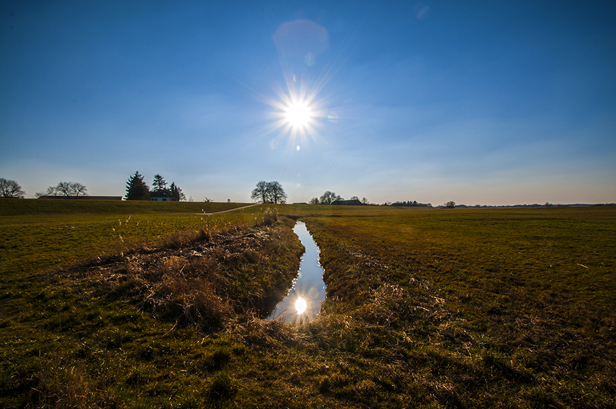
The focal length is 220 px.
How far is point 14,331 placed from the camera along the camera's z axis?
215 inches

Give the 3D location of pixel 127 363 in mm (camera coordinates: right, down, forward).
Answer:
(-4007, 3522, 4848)

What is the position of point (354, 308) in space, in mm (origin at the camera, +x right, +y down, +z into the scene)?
(1912, 4295, 9023)

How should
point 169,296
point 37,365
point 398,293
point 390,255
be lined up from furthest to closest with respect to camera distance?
1. point 390,255
2. point 398,293
3. point 169,296
4. point 37,365

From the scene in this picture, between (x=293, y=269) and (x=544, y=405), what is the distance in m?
12.3

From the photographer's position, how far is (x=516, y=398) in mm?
4465

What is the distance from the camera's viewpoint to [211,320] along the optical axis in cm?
718

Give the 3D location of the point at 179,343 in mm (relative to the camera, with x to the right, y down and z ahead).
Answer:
(-3410, 3696, 5801)

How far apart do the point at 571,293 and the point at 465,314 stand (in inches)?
193

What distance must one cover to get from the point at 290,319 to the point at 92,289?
7.21 meters

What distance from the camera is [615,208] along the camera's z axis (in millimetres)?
61438

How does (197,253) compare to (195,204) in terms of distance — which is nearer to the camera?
(197,253)

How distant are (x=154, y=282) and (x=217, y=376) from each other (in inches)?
221

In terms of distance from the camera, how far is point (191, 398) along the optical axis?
4156 millimetres

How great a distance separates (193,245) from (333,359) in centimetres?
1163

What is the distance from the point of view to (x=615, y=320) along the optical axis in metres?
6.70

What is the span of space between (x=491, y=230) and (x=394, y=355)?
2646 cm

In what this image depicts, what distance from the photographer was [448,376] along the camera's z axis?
16.6 feet

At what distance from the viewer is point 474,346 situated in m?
5.96

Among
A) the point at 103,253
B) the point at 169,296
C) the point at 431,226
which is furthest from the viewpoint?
the point at 431,226

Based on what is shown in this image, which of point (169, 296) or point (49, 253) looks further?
point (49, 253)

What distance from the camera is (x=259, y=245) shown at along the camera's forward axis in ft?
52.9

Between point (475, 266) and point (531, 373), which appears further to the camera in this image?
point (475, 266)
